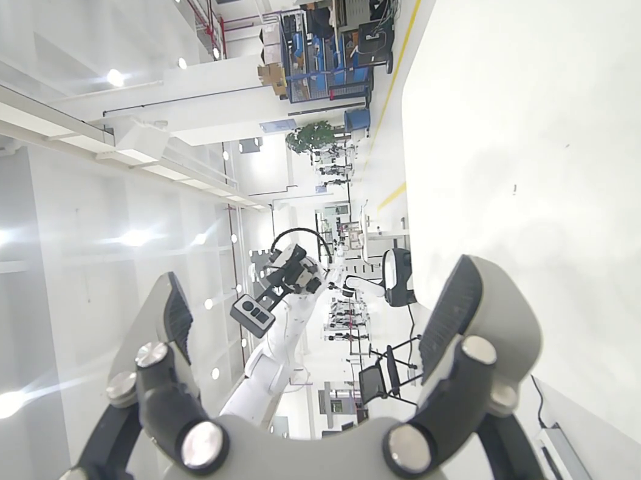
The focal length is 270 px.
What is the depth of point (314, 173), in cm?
820.9
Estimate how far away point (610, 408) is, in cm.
20.7
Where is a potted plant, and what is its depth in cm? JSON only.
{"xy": [313, 136], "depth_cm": 608.1}
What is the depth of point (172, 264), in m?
7.446
